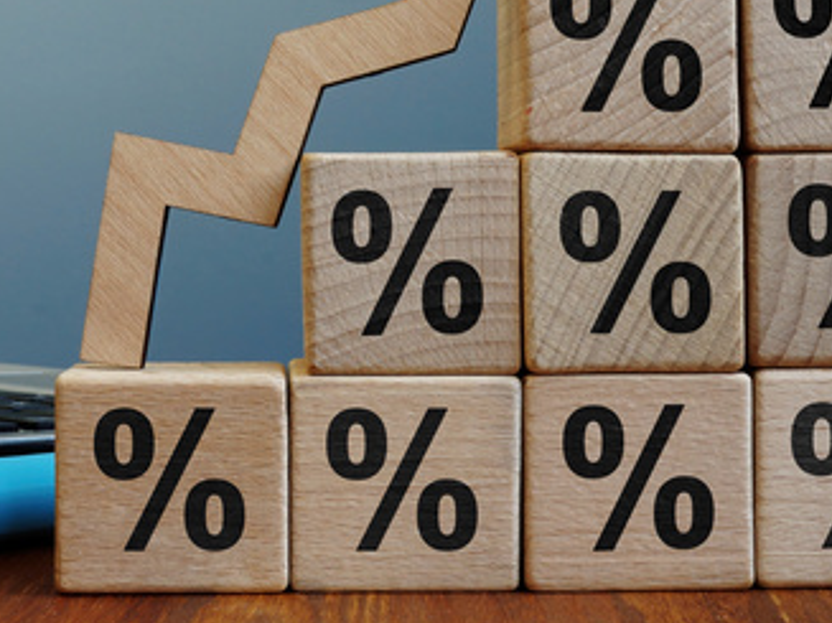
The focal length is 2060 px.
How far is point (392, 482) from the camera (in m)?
0.408
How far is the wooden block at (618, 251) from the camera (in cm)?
43.2
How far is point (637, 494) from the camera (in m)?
0.407
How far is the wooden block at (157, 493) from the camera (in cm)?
42.9
